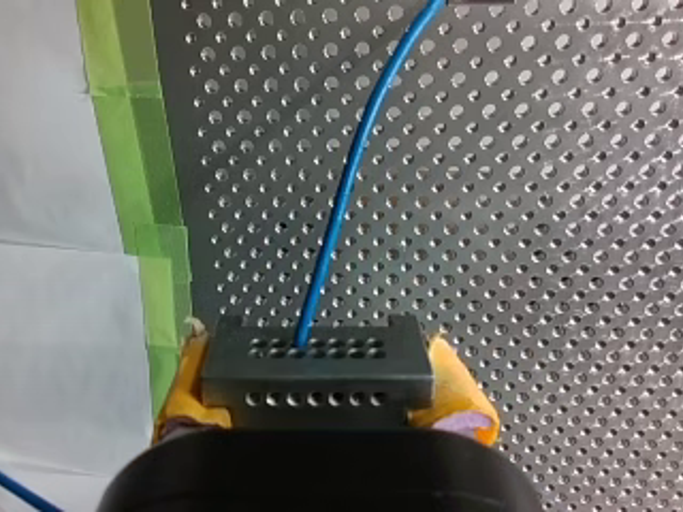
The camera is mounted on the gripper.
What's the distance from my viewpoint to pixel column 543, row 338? 483 millimetres.
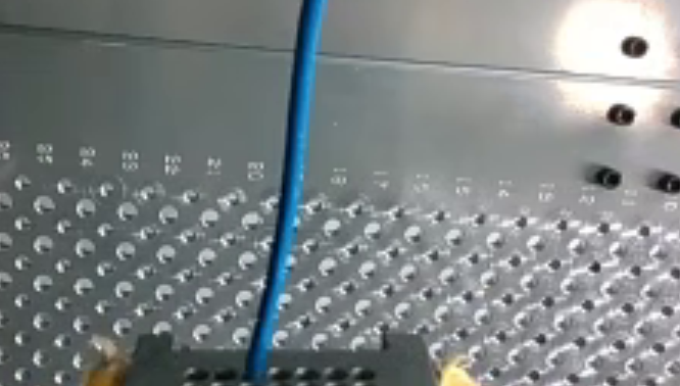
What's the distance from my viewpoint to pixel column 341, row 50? 430 millimetres.
